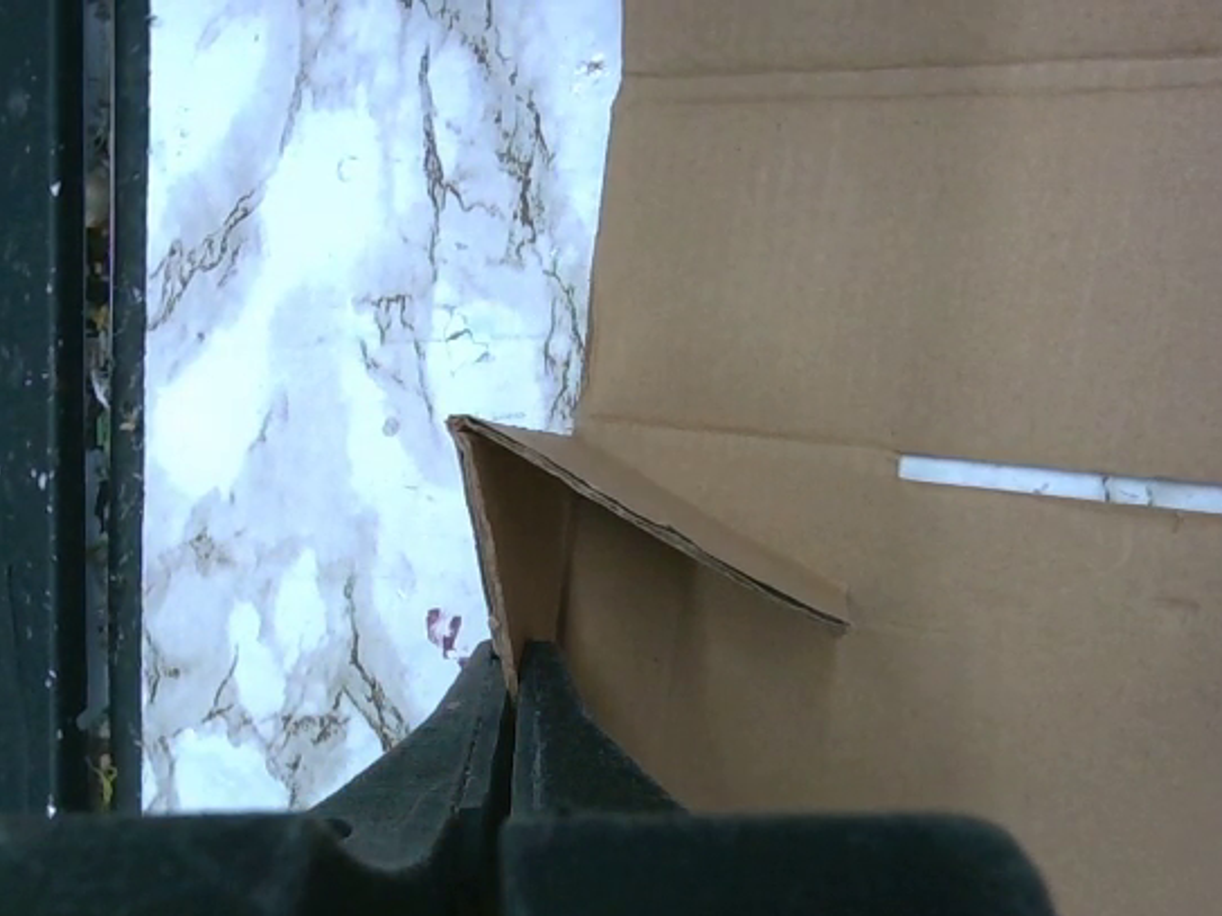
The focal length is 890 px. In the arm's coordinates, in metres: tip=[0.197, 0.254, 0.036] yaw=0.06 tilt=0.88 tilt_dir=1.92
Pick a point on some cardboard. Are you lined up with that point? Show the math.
Cardboard: pixel (946, 226)
Where the gripper would land if lowered straight down: (579, 639)
Error right in the picture ≈ 0.067 m
Error up in the picture ≈ 0.072 m
Picture right, in the arm's axes = (cos(yaw), sin(yaw)) = (cos(0.06), sin(0.06)) = (0.998, 0.060)
Picture up, in the arm's axes = (-sin(yaw), cos(yaw)) = (-0.060, 0.998)
Move = error right × picture right + error up × picture up = 0.067 × (0.998, 0.060) + 0.072 × (-0.060, 0.998) = (0.063, 0.076) m
Target = tip + move = (0.197, 0.254) + (0.063, 0.076) = (0.260, 0.330) m
Length of the move = √(0.063² + 0.076²) = 0.099 m
Lined up (within 0.02 m)? 0.099 ≥ 0.02, so no
